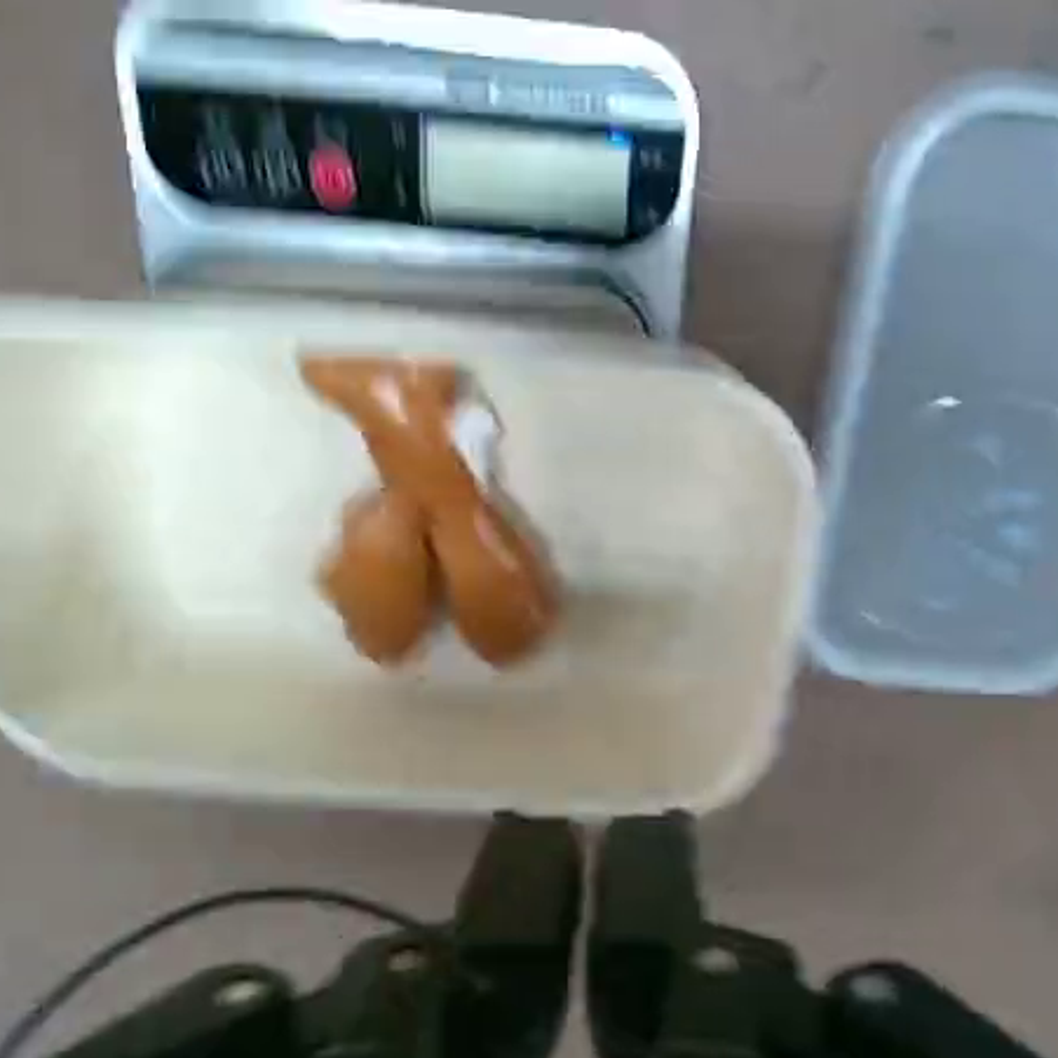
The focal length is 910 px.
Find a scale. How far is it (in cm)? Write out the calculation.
Pixel: (437, 158)
Edges: (125, 131), (692, 187)
Size in pixels = sqrt((692 - 125)**2 + (187 - 131)**2) = 570 px
True size ~ 14.8 cm
Distance from the camera = focal length * true size / size in pixels = 910 * 14.8 / 570 = 23.6 cm
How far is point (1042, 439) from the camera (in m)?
0.29
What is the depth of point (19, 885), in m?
0.37
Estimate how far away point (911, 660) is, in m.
0.32
